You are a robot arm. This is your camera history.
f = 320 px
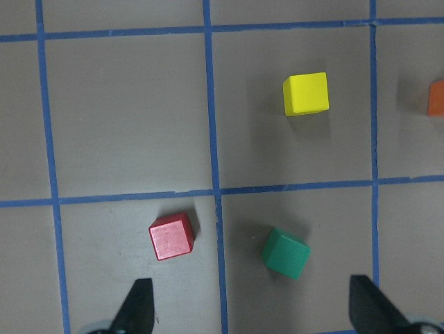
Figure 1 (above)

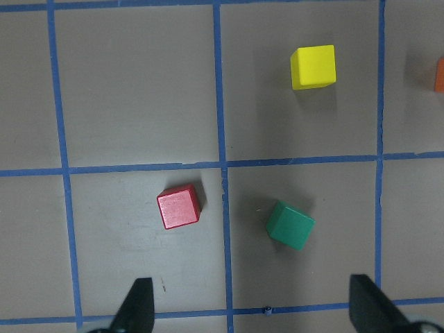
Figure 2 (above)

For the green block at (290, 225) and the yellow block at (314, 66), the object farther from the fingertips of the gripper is the yellow block.
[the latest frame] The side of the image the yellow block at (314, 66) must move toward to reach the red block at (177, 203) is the left.
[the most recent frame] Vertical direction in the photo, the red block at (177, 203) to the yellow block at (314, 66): up.
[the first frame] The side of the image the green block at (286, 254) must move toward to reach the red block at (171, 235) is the left.
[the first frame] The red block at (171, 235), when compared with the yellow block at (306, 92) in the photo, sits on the left.
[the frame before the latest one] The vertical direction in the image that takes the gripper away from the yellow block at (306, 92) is down.
